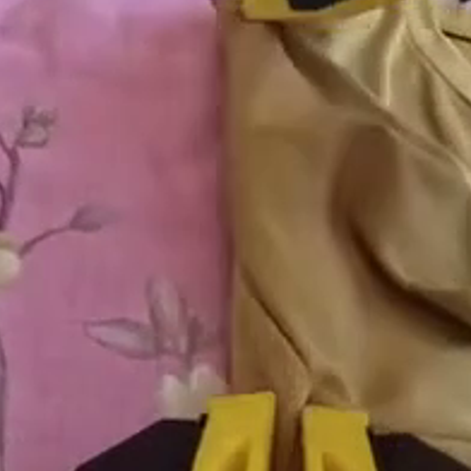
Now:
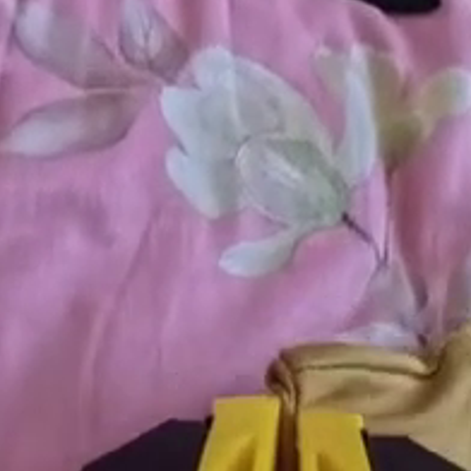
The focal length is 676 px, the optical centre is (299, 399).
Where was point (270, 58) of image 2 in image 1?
out of view
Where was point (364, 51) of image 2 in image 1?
out of view
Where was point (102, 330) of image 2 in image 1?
out of view
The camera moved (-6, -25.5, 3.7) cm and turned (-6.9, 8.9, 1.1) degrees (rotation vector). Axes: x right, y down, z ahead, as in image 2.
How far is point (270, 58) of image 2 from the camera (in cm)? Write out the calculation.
Same point in image 1: out of view, so can't triangulate
Depth ≈ 28.2 cm
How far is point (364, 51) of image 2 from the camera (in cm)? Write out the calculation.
Same point in image 1: out of view, so can't triangulate
Depth ≈ 30.5 cm
